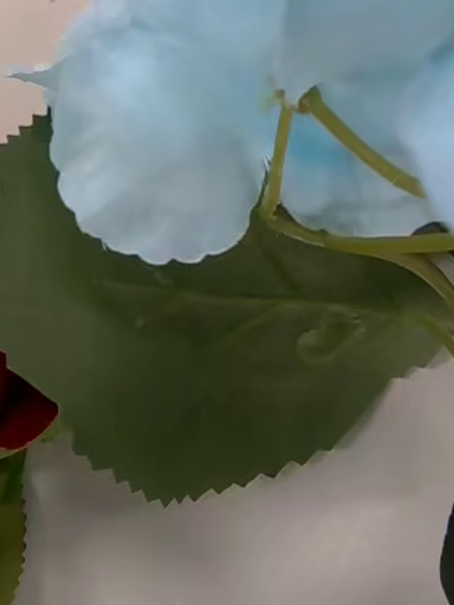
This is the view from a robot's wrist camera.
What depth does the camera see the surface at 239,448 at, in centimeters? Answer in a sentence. The z-distance from the camera to the surface at 239,448 is 12.5 centimeters.
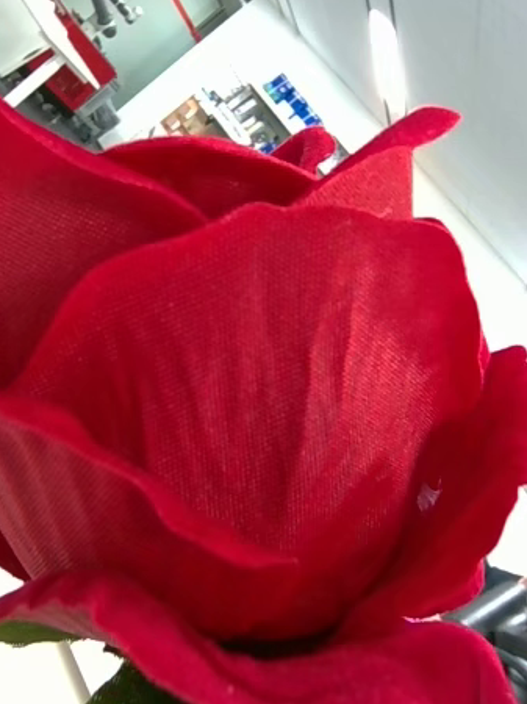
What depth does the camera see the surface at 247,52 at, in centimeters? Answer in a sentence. The z-distance from the camera to the surface at 247,52 is 617.7 centimeters.
